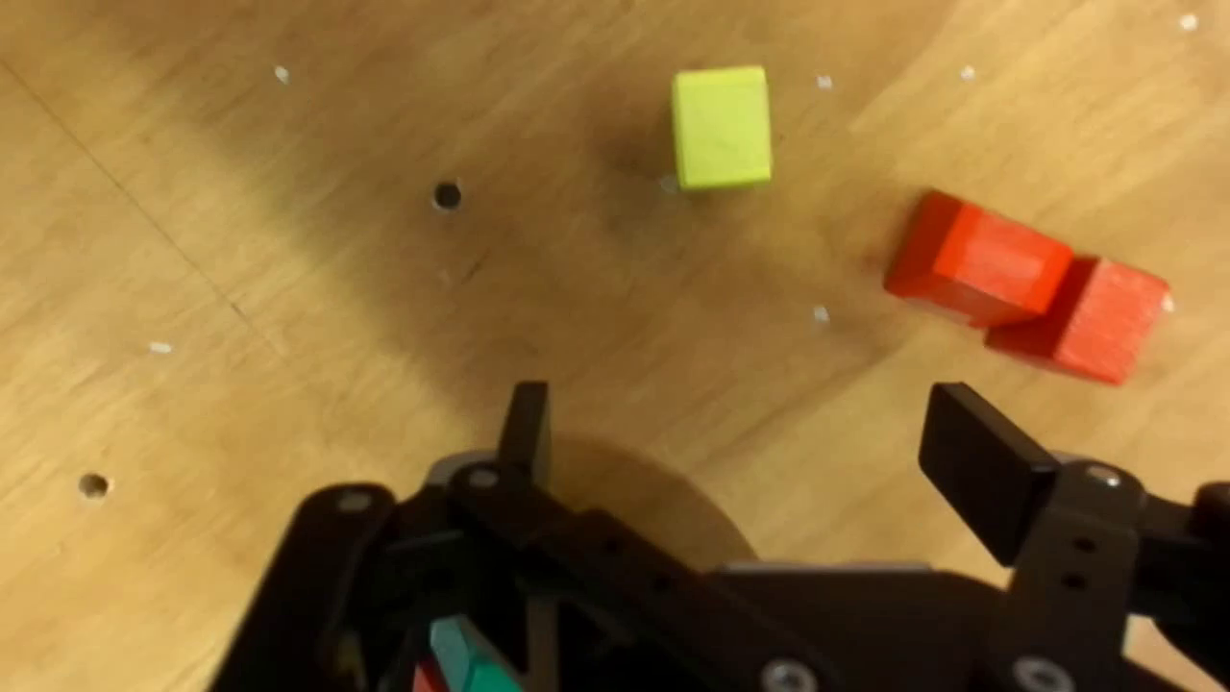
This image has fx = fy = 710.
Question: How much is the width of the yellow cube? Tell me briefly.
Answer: Around 27 mm across.

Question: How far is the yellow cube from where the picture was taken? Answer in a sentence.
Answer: It's 200 mm away.

